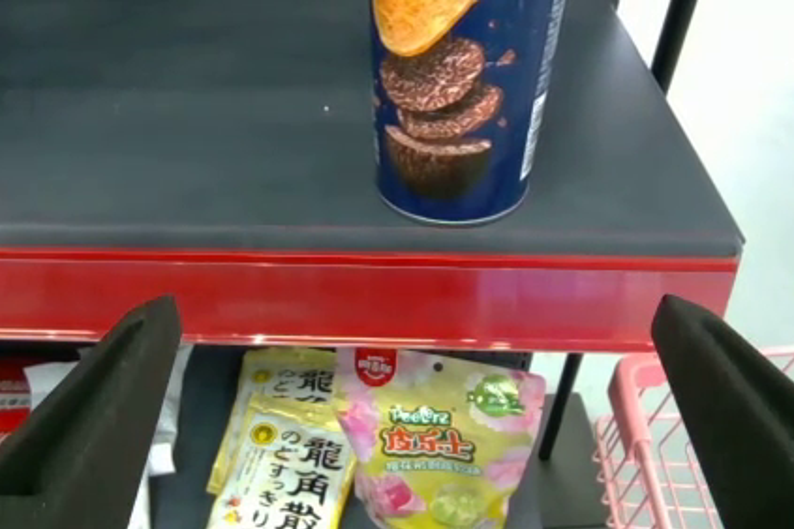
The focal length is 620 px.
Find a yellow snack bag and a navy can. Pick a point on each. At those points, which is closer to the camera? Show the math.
Yellow snack bag: at (282, 498), depth ≈ 62.6 cm
Navy can: at (462, 49), depth ≈ 20.5 cm
Depths: 20.5 < 62.6
Answer: navy can
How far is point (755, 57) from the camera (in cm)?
214.5
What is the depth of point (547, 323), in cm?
26.7
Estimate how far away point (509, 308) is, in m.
0.263
